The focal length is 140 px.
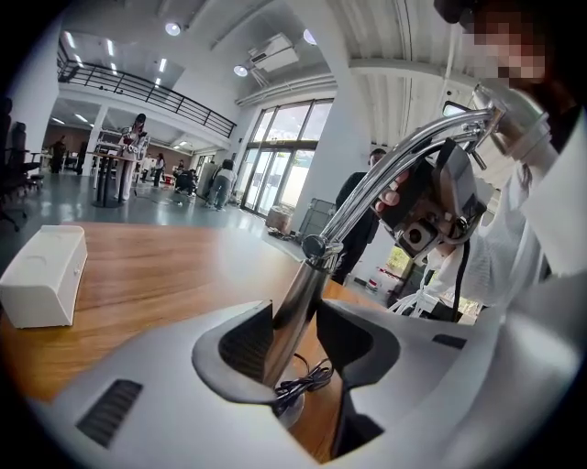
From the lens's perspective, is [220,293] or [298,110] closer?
[220,293]

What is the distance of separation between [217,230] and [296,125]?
5.04 meters

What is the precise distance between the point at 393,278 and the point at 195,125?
26.726 ft

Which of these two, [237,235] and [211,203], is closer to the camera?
[237,235]

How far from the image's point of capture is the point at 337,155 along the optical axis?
9.995 ft

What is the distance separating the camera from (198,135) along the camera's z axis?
13.946 feet

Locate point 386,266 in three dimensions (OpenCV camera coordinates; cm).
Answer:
(197.4, 69.2, 259.4)

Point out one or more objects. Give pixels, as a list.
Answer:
- elbow joint (314, 246)
- desk lamp (295, 303)

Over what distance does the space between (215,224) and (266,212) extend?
238.0cm

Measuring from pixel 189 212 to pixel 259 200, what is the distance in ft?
8.69

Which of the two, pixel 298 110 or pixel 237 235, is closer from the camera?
pixel 237 235

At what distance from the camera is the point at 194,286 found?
31.4cm

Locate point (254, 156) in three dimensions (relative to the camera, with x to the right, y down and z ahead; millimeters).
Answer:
(-1581, -3118, 5001)

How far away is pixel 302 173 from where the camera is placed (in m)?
4.03

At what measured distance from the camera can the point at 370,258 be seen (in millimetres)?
2759

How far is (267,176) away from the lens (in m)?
4.66

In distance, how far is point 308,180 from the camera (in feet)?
11.31

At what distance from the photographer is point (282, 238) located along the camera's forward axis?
121.82 inches
